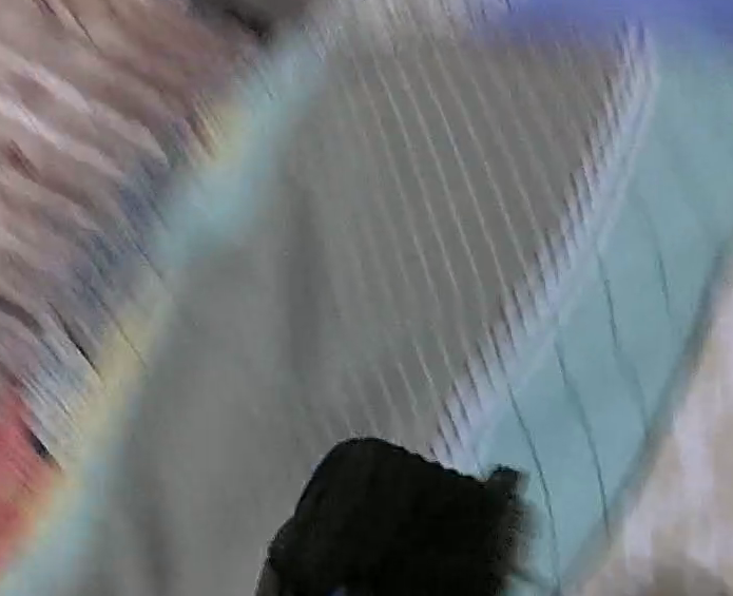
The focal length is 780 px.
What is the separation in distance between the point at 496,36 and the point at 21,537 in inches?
19.86

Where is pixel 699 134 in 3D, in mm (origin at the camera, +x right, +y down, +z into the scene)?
(146, -74, 319)

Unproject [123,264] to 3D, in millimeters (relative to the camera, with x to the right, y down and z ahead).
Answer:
(-217, -33, 685)

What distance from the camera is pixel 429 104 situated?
1.429 ft

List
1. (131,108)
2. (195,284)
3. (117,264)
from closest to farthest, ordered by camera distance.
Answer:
(195,284), (117,264), (131,108)

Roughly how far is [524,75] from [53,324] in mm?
553

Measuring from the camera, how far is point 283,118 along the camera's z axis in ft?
1.715

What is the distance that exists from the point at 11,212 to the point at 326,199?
75.8cm

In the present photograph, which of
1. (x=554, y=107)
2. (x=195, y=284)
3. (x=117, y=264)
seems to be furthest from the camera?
(x=117, y=264)

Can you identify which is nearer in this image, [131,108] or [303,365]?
[303,365]

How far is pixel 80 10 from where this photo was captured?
102.8 cm

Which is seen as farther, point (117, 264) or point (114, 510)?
point (117, 264)

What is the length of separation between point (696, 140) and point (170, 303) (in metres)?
0.351

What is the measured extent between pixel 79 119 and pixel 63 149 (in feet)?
0.159

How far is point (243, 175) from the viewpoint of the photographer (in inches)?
20.82

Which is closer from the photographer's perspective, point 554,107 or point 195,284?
point 554,107

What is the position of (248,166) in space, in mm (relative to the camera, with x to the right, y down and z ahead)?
(-79, -91, 528)

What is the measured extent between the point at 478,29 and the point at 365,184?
0.364 feet

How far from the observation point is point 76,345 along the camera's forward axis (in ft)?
2.214

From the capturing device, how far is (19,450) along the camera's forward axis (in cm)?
66.4

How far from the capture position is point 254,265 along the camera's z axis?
0.482m

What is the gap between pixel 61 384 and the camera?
0.653m

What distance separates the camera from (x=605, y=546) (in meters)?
0.276
